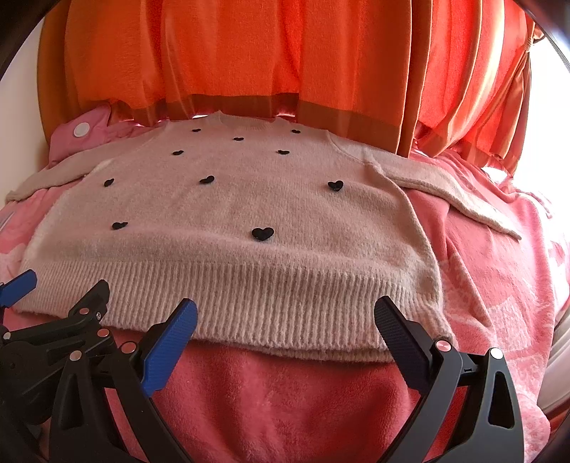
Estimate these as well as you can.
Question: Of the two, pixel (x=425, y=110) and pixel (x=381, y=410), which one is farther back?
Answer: Looks like pixel (x=425, y=110).

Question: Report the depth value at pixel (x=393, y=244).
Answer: It's 165 millimeters away.

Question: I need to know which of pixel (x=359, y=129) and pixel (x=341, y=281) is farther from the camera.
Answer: My answer is pixel (x=359, y=129).

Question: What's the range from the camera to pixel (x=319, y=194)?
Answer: Estimated at 217 millimeters.

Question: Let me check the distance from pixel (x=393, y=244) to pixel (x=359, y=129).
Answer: Approximately 365 millimeters.

